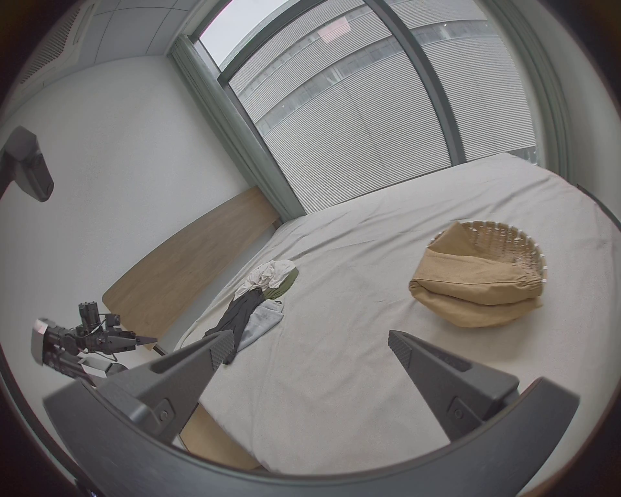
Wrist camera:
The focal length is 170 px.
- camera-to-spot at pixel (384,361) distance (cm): 28.3
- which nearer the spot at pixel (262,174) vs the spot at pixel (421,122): spot at pixel (421,122)
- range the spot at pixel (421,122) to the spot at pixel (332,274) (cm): 123.7
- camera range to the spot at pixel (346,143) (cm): 116.2
